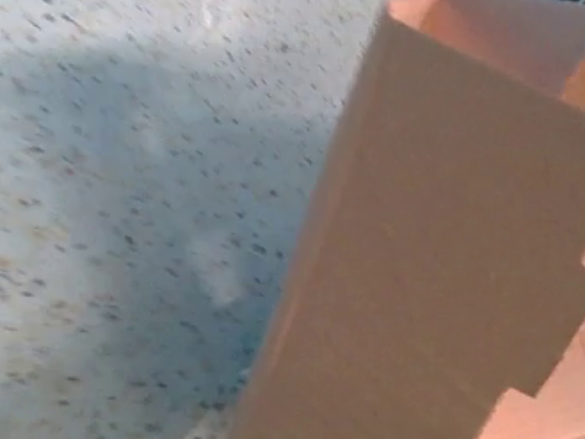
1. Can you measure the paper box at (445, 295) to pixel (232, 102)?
Around 6.7 inches.
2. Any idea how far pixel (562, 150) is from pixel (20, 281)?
Around 4.8 inches.
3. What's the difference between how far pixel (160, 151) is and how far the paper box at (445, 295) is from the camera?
Around 4.6 inches.
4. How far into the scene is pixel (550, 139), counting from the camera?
Around 3.4 inches.
